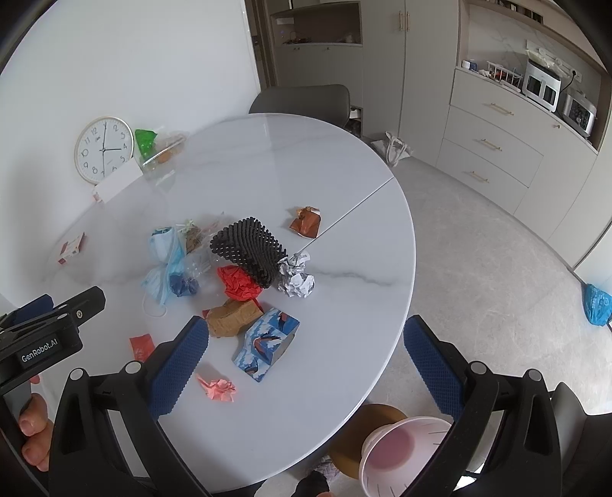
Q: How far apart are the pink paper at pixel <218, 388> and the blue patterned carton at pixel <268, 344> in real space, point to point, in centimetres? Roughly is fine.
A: 10
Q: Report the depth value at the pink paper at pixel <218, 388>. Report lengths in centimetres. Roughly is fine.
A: 27
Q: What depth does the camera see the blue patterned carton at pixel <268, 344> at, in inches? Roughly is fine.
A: 11
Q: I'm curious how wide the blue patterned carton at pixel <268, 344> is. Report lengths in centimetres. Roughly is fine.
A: 6
